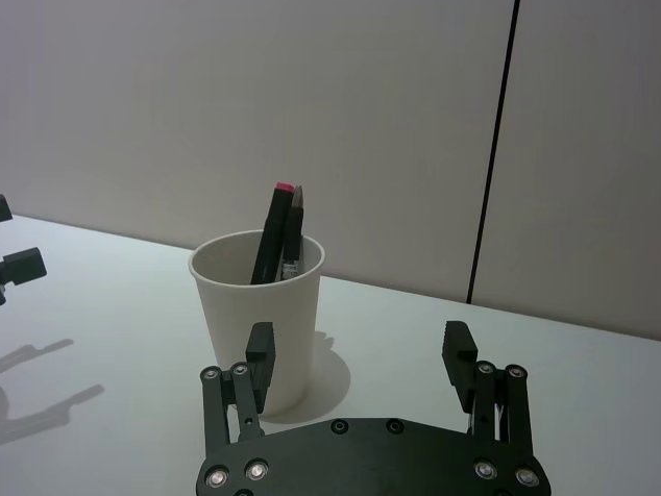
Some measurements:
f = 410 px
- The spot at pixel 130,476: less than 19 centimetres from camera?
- no
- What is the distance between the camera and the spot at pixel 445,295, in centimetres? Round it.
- 44 centimetres
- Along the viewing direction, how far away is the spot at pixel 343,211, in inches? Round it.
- 18 inches
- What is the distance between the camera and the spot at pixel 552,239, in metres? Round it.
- 0.38 metres
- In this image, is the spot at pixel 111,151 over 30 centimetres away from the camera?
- yes
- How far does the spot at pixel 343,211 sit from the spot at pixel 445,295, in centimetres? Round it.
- 14 centimetres
